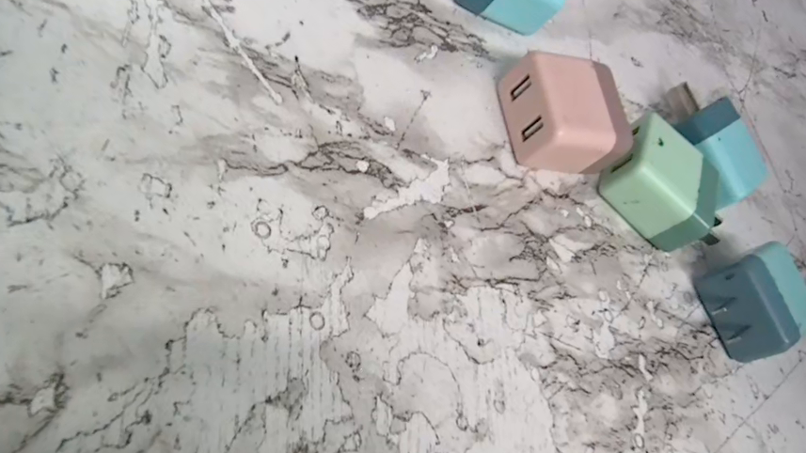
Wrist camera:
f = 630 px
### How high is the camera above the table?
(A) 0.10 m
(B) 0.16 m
B

